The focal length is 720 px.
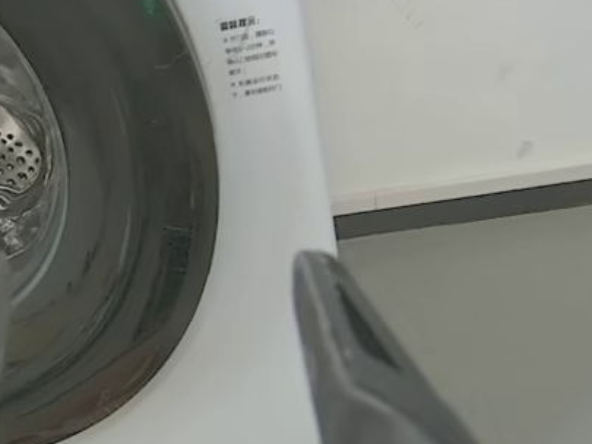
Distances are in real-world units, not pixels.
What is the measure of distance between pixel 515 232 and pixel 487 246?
0.162ft

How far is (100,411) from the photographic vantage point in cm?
50.1

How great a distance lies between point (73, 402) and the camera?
49.5 centimetres

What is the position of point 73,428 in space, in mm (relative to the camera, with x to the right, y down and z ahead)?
(-161, 151, 507)

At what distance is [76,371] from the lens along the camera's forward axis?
485mm

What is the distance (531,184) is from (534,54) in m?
0.19

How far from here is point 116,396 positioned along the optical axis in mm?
495

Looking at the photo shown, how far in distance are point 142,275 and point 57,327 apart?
8.4 centimetres

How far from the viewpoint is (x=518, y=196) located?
3.798ft

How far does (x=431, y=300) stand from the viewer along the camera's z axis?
1029 mm

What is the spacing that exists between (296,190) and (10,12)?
203 millimetres

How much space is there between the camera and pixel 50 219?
0.48 metres

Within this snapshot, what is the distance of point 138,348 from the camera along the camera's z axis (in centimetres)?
47.4

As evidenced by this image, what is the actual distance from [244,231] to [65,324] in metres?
0.14

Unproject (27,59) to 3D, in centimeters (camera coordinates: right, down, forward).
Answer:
(-15.7, -9.6, 40.6)

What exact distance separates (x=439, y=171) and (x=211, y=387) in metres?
0.68

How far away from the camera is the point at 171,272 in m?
0.45

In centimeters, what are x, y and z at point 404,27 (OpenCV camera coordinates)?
(13.8, -26.2, 103.0)
